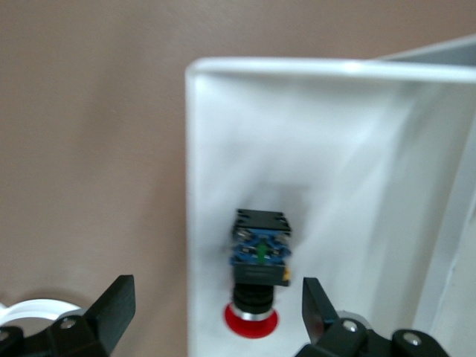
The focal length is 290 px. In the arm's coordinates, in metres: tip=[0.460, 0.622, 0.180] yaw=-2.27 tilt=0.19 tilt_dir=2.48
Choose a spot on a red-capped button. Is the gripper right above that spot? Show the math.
Red-capped button: pixel (259, 271)
Where the gripper would land: (223, 246)
Gap right in the picture ≈ 0.022 m
Gap up in the picture ≈ 0.002 m
Picture right, in the arm's axes = (cos(yaw), sin(yaw)) = (cos(-2.27), sin(-2.27)) = (-0.644, -0.765)
Picture up, in the arm's axes = (-sin(yaw), cos(yaw)) = (0.765, -0.644)
Move = gap right · picture right + gap up · picture up = 0.022 · (-0.644, -0.765) + 0.002 · (0.765, -0.644) = (-0.013, -0.018) m
New position = tip + move = (0.460, 0.622) + (-0.013, -0.018) = (0.447, 0.604) m
Distance to move = √((-0.013)² + (-0.018)²) = 0.022 m
Lined up (within 0.02 m)? 0.022 ≥ 0.02, so no
